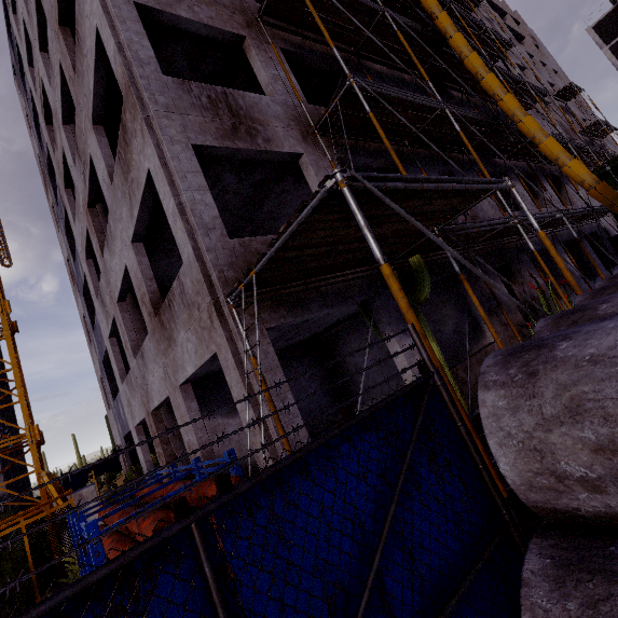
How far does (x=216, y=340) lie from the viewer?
5977 mm

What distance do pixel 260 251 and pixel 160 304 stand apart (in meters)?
3.81

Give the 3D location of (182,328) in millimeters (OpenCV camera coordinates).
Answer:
(-2646, 397, 7200)

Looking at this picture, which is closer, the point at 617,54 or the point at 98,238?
the point at 98,238

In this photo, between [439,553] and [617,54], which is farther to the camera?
[617,54]

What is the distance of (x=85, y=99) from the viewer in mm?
9647

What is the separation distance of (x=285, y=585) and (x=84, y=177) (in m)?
14.3

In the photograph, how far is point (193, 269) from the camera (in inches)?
240

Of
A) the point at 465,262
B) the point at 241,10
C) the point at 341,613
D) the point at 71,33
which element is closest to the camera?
the point at 341,613

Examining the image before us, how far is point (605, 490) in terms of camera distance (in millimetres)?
1959

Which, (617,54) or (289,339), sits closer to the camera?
(289,339)

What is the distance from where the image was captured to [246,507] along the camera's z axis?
171cm

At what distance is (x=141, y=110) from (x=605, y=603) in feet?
28.2

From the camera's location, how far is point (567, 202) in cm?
2109

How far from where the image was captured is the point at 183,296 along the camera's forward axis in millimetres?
6756

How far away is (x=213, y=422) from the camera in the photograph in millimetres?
12681

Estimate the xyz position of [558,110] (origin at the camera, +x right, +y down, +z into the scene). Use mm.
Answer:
(21778, -17401, 29905)

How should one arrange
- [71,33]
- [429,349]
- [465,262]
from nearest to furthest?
[429,349], [465,262], [71,33]

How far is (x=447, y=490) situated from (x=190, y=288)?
5346 mm

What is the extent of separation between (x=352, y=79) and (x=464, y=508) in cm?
829

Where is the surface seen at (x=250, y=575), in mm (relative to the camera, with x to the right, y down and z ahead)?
(-267, 1212, 1617)

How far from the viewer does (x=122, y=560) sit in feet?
4.42

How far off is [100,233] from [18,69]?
19.2 meters
